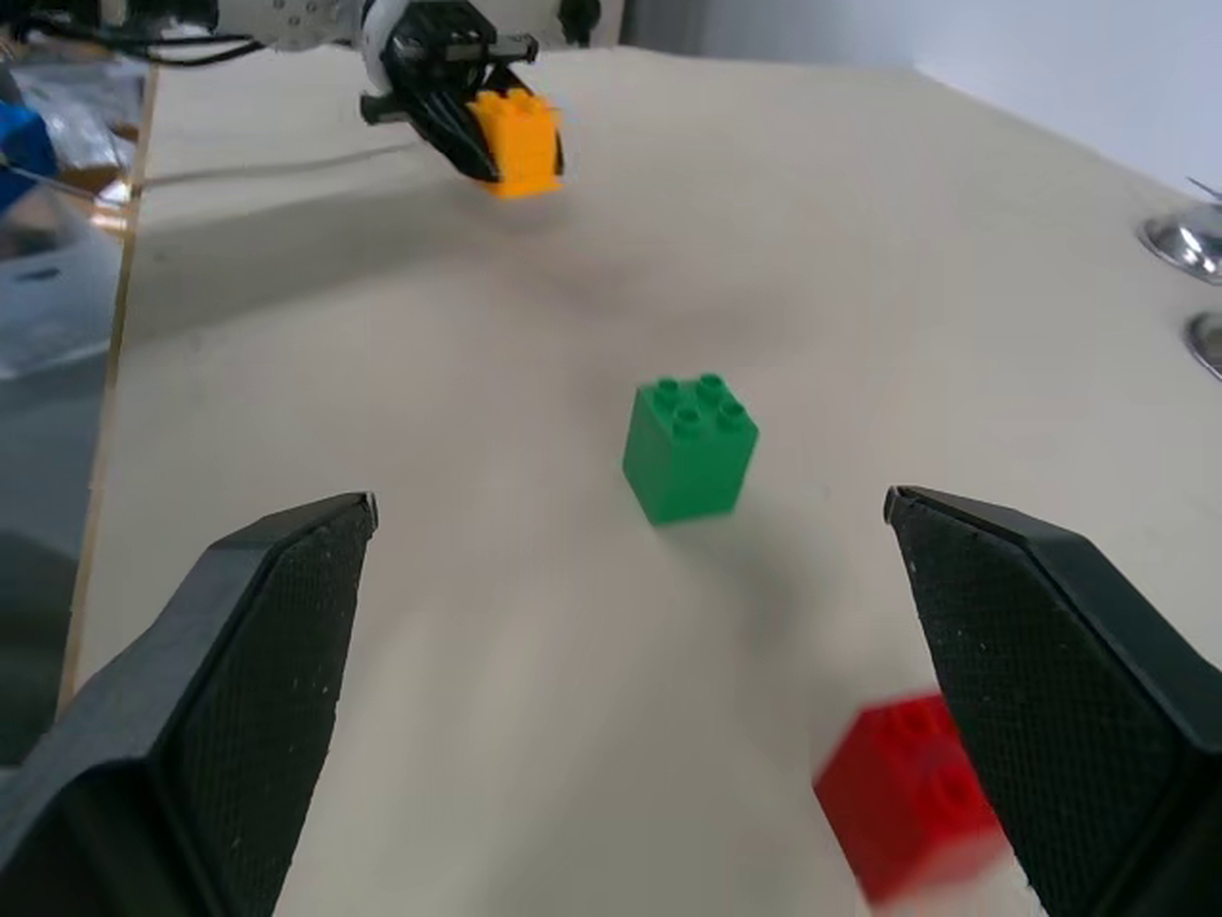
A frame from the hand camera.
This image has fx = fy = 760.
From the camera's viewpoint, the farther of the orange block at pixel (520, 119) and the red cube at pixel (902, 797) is the orange block.
